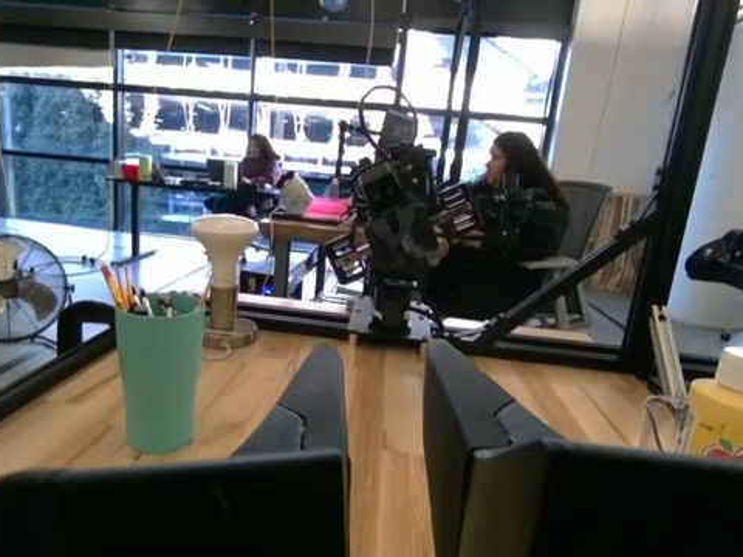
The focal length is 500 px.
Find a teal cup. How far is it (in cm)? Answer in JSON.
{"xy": [158, 341], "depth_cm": 41.7}
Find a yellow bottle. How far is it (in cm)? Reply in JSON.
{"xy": [736, 416], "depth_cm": 30.9}
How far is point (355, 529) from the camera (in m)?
0.376
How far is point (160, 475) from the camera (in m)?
0.040
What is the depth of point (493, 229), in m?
2.061
